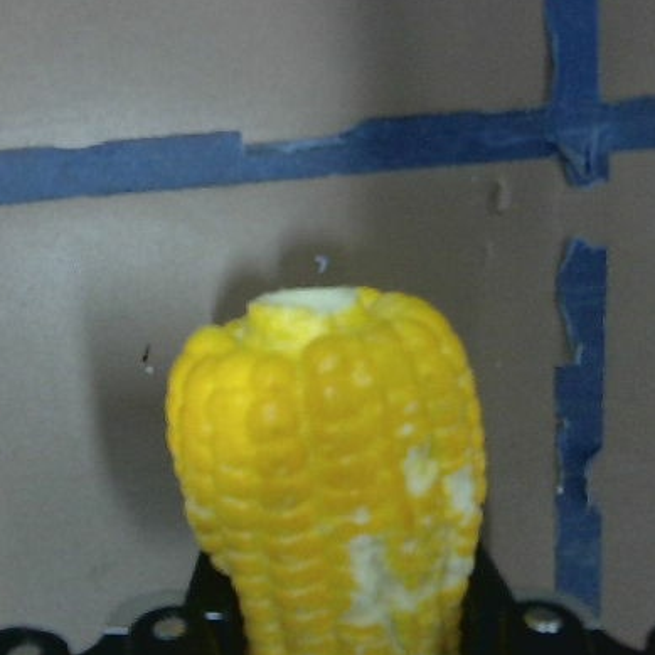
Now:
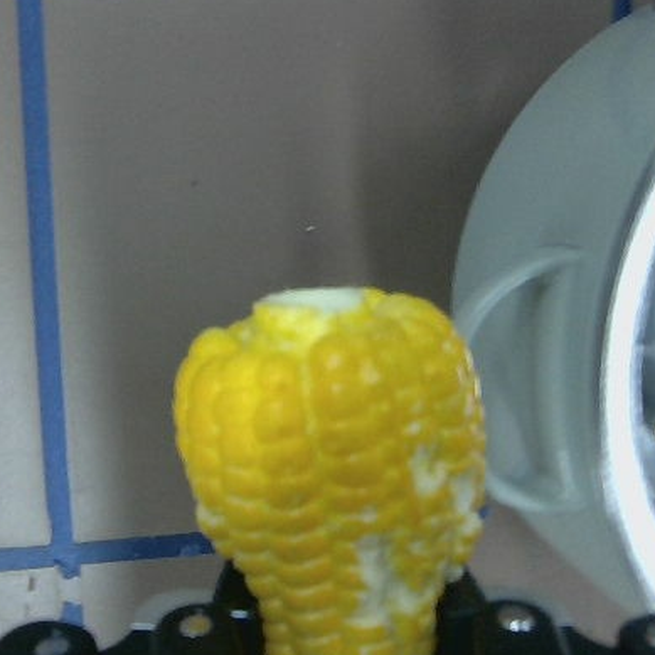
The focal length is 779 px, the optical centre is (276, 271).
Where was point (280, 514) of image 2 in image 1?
moved
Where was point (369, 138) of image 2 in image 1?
out of view
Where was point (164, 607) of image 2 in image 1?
on the gripper
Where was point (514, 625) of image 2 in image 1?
on the gripper
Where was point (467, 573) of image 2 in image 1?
on the gripper
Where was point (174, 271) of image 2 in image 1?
out of view
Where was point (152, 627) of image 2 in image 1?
on the gripper
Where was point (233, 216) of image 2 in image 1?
out of view
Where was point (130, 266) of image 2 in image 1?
out of view
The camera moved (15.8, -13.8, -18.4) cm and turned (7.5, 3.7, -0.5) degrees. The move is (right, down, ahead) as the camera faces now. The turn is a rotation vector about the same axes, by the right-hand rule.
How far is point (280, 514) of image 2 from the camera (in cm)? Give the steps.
Match in image 1: it moved, so can't triangulate
Depth ≈ 11.7 cm
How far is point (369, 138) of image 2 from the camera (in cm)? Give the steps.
Match in image 1: out of view, so can't triangulate
Depth ≈ 34.3 cm
